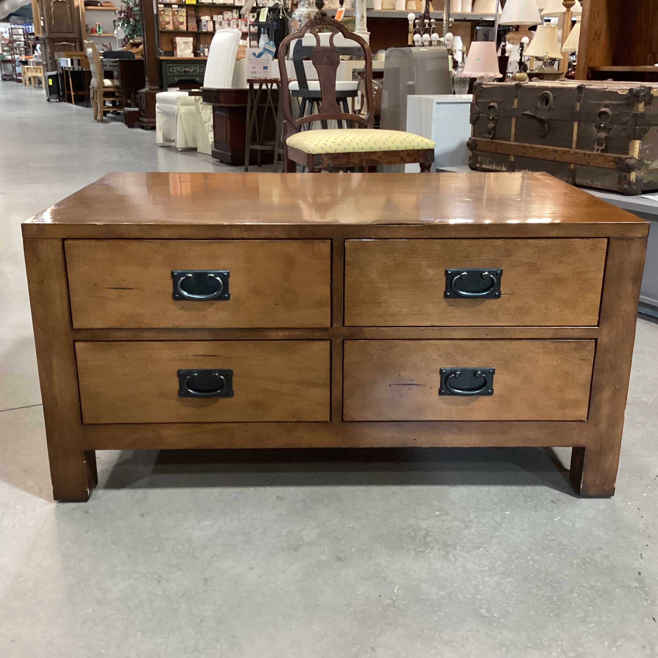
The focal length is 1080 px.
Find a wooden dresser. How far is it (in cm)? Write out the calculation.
Pixel: (335, 316)
Edge pixels: (36, 316), (635, 316)
Size in pixels = 635 - 36 = 599 px
True size ≈ 104.9 cm
Depth = focal length · true size / size in pixels = 1080 · 104.9 / 599 = 189.1 cm
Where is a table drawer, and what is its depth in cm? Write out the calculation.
Pixel: (152, 283)
Edge pixels: (69, 283), (329, 283)
Size in pixels = 329 - 69 = 260 px
True size ≈ 44.6 cm
Depth = focal length · true size / size in pixels = 1080 · 44.6 / 260 = 185.3 cm
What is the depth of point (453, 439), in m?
1.964
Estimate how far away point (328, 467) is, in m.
2.084
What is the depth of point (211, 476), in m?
2.058
